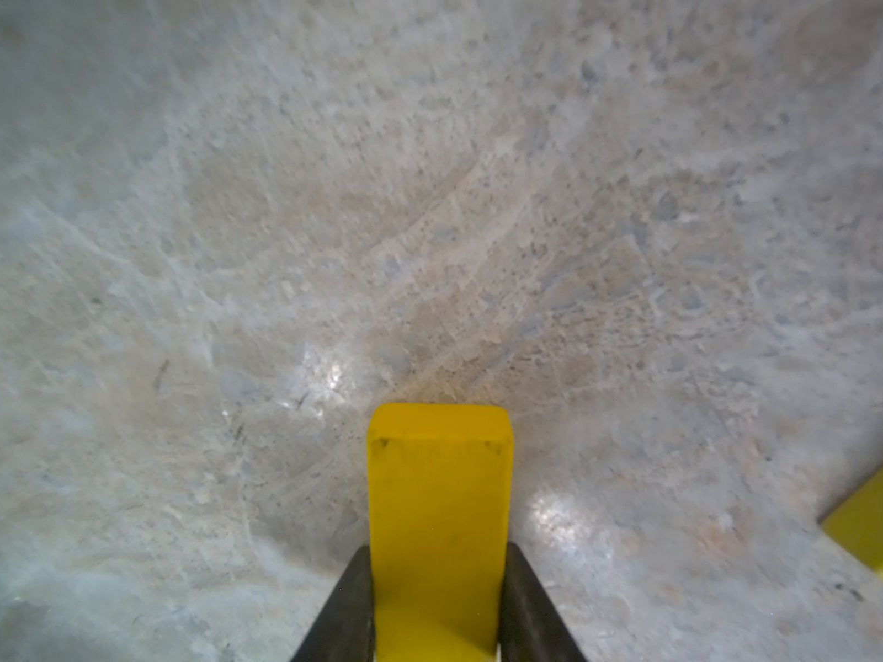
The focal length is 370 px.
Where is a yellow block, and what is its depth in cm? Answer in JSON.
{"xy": [415, 525], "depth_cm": 7.4}
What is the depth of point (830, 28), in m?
0.06
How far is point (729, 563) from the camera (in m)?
0.09
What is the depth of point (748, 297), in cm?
7.4
